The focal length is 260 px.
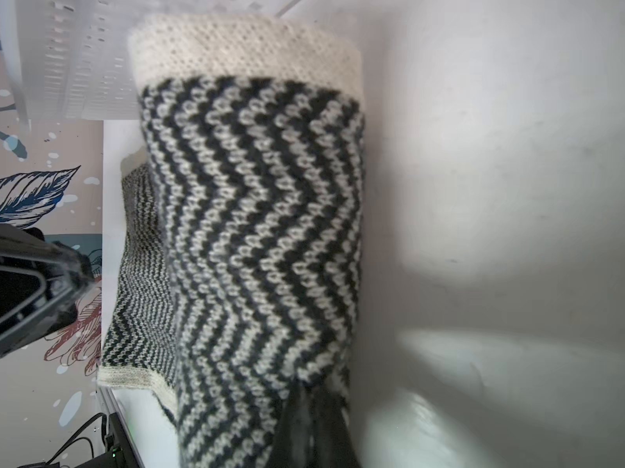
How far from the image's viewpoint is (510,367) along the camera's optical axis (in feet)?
0.256

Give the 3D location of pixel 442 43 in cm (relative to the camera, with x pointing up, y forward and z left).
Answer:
(5.8, 8.6, -4.2)

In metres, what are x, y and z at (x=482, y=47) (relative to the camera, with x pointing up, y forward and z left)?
(0.052, 0.079, -0.051)

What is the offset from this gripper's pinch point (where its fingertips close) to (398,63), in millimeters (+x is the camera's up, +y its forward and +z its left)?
(108, 0, -33)

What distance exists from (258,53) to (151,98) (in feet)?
0.116

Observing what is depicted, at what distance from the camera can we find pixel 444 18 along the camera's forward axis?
0.086 meters

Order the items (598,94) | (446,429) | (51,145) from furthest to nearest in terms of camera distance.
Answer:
(51,145)
(446,429)
(598,94)

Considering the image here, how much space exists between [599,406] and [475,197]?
0.185 ft

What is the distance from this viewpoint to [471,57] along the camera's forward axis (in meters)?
0.081

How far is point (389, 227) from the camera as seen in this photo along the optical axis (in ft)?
0.333

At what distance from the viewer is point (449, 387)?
89 mm

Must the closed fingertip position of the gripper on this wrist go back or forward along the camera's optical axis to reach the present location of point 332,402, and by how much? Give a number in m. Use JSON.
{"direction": "back", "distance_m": 0.020}

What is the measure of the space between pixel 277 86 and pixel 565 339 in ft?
0.327

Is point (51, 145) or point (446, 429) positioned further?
point (51, 145)

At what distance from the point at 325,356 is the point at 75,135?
0.748m

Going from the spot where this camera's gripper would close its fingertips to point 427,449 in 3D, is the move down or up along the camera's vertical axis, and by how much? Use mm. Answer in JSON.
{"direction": "down", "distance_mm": 21}

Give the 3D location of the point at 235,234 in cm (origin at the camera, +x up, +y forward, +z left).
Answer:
(0.0, 8.0, 2.4)

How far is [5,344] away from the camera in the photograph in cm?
12.0

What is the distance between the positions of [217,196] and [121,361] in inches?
9.46

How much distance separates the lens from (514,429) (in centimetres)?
7.8

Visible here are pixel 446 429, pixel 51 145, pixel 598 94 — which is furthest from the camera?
pixel 51 145

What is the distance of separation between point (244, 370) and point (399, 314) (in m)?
0.058

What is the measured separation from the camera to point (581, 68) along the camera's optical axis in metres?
0.066

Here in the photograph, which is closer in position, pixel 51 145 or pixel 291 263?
pixel 291 263

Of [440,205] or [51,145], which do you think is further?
[51,145]

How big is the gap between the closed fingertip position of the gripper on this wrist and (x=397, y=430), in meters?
0.040

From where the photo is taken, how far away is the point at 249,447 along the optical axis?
84mm
